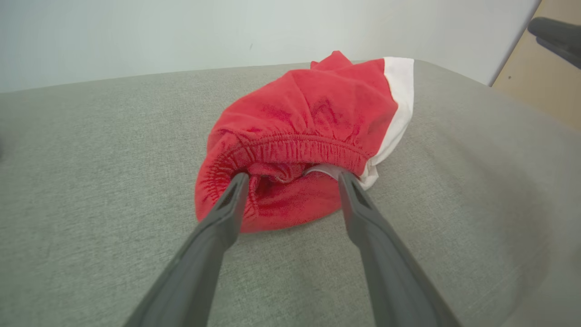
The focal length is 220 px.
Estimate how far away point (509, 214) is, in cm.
20.6
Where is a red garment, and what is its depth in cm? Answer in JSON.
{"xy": [311, 121], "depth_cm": 14.5}
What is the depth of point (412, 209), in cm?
19.4
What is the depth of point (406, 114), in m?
0.20
